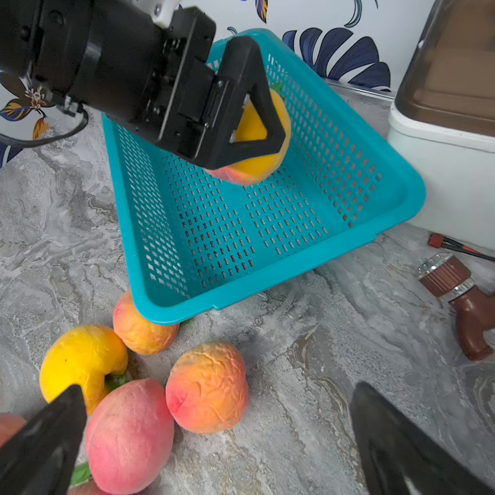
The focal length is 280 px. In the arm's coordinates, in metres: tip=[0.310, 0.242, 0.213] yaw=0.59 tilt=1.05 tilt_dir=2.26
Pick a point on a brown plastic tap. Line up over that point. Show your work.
Brown plastic tap: at (479, 299)
Where the gripper would land: (256, 422)
Offset right in the picture ≈ 0.208 m
Offset up in the picture ≈ 0.089 m
Picture right, in the arm's axes = (cos(yaw), sin(yaw)) = (cos(0.59), sin(0.59)) = (0.831, 0.556)
Picture up, in the arm's axes = (-sin(yaw), cos(yaw)) = (-0.556, 0.831)
Move = offset right × picture right + offset up × picture up = 0.208 × (0.831, 0.556) + 0.089 × (-0.556, 0.831) = (0.123, 0.190) m
New position = tip + move = (0.310, 0.242) + (0.123, 0.190) = (0.433, 0.432) m
Length of the move = √(0.123² + 0.190²) = 0.226 m
Lined up before moving (within 0.02 m)? 0.226 ≥ 0.02, so no
